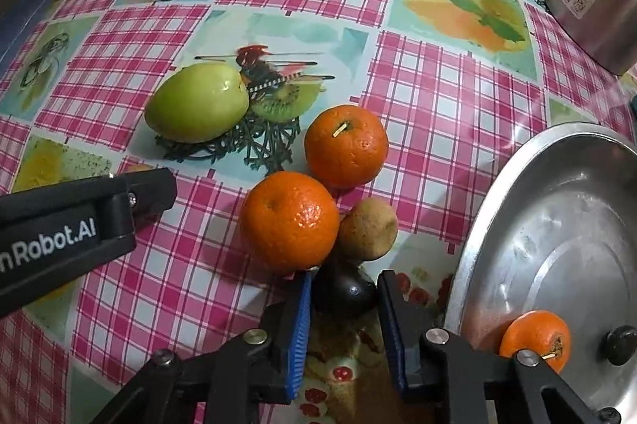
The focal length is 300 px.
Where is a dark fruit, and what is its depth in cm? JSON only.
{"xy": [343, 291], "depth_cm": 11.0}
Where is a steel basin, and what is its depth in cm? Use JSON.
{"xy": [575, 233], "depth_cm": 14.6}
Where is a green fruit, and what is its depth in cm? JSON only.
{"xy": [203, 101], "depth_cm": 12.0}
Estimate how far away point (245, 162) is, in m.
0.146
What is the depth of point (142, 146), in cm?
14.5
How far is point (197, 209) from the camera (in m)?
0.138
